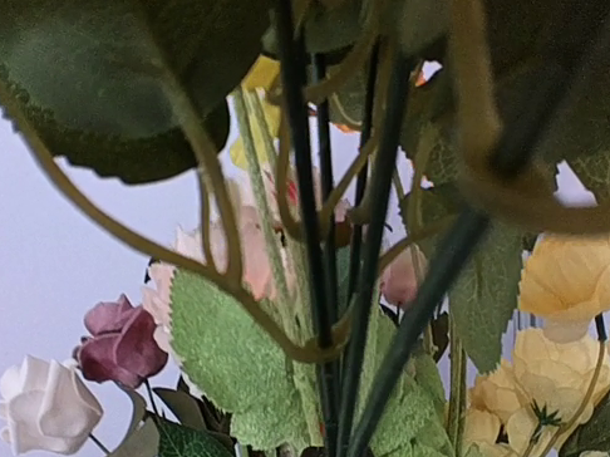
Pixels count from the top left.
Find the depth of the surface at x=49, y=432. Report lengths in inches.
5.0 in.
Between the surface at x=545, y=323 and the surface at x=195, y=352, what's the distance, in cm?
11.9 cm.
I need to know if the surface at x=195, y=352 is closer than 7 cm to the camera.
No.
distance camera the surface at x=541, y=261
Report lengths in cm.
13.2 cm.
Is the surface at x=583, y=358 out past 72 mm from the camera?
Yes.
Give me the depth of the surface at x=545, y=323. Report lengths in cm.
13.2 cm.
